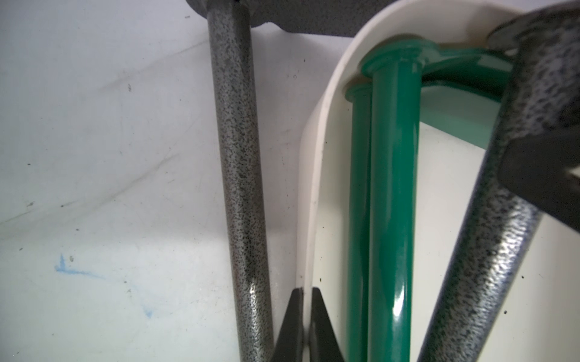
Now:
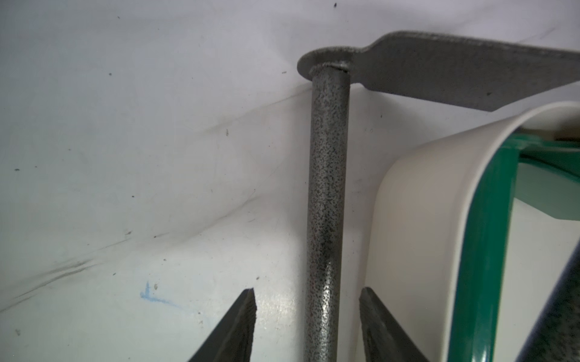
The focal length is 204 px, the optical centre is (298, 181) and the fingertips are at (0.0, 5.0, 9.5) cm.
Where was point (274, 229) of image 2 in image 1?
[198, 189]
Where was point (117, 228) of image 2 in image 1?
[15, 200]
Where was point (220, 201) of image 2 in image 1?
[132, 163]
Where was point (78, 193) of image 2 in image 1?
out of view
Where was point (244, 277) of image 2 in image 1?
[170, 241]
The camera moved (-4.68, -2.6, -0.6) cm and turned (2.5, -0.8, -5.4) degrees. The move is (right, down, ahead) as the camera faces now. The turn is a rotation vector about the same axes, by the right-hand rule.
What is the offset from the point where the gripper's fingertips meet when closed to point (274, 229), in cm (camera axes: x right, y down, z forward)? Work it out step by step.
In image 1: (198, 189)
Lens distortion: small
Corrected for the turn = (198, 189) rotated by (-2.5, 0.8, 5.4) degrees = (201, 189)
Disparity in x = 201 - 274 = -73 px
Pixels from centre = 201 - 298 = -97 px
Depth = (focal length · move right - pixels from centre · move ahead) / disparity = (204 · (-4.68) - (-97) · (-0.6)) / (-73) = (-954.72 - 58.2) / (-73) = -1012.92 / (-73) = 13.9 cm
Right of the camera ≈ -1.6 cm
Down from the camera ≈ 3.1 cm
From the fingertips = (right, down, depth) - fingertips = (-1.6, 3.1, 13.9) - (0.0, 5.0, 9.5) = (-1.6, -1.9, 4.4) cm
Would the fingertips close on that exact spot? no
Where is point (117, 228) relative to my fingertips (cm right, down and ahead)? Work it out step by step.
In image 1: (15, 200)
Lens distortion: small
Corrected for the turn = (15, 200) rotated by (-2.5, 0.8, 5.4) degrees = (22, 182)
Disparity in x = 22 - 117 = -95 px
Pixels from centre = 22 - 298 = -276 px
Depth = (focal length · move right - pixels from centre · move ahead) / disparity = (204 · (-4.68) - (-276) · (-0.6)) / (-95) = (-954.72 - 165.6) / (-95) = -1120.32 / (-95) = 11.8 cm
Right of the camera ≈ -10.5 cm
Down from the camera ≈ 2.5 cm
From the fingertips = (right, down, depth) - fingertips = (-10.5, 2.5, 11.8) - (0.0, 5.0, 9.5) = (-10.5, -2.5, 2.3) cm
Would the fingertips close on that exact spot? no
